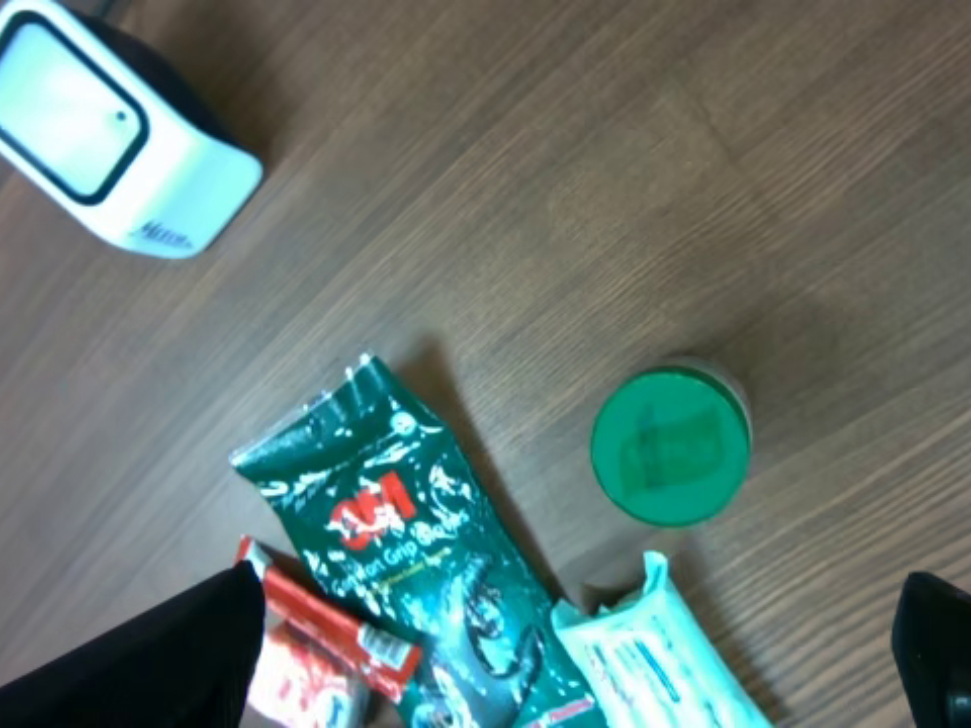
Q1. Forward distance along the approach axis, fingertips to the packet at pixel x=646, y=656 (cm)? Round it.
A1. Projected onto the approach axis, the distance from the fingertips to the packet at pixel x=646, y=656 comes to 17cm.

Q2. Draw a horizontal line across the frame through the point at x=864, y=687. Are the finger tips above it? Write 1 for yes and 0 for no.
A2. 1.

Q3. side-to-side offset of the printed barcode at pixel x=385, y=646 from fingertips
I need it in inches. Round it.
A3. To line the gripper up with the printed barcode at pixel x=385, y=646, it needs to move 5in left.

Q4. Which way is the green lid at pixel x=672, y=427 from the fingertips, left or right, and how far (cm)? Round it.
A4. The left/right displacement of the green lid at pixel x=672, y=427 relative to the tool tip is 4cm right.

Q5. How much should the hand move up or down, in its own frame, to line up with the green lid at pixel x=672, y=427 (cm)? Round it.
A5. For the arm to point straight at the green lid at pixel x=672, y=427, its up/down shift in the end effector's frame is 7cm down.

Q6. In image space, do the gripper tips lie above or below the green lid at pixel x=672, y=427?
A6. In the shot, the gripper tips are below the green lid at pixel x=672, y=427.

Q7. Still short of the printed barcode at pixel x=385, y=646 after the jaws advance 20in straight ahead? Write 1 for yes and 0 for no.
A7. 0

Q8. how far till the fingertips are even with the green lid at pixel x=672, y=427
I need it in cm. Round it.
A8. For the fingertips to be even with the green lid at pixel x=672, y=427, the arm must advance 16cm.

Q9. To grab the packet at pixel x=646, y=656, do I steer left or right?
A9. For alignment with the packet at pixel x=646, y=656, the direction of travel is right.

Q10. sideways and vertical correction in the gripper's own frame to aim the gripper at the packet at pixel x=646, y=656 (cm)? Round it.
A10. The in-plane displacement from the gripper axis to the packet at pixel x=646, y=656 amounts to 3cm right and 20cm down.

